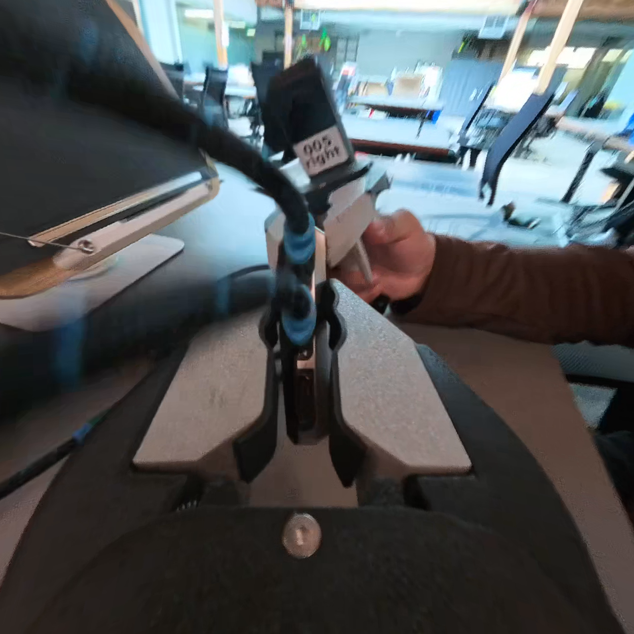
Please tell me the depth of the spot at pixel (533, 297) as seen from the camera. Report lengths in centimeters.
32.2 cm.
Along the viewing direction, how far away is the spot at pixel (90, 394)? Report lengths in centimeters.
24.4 cm.
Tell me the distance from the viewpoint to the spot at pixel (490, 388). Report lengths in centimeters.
28.4 cm.
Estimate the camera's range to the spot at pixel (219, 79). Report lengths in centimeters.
331.9 cm.
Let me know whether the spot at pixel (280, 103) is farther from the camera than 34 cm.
No.
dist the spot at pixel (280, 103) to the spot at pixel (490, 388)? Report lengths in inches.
11.3 in.
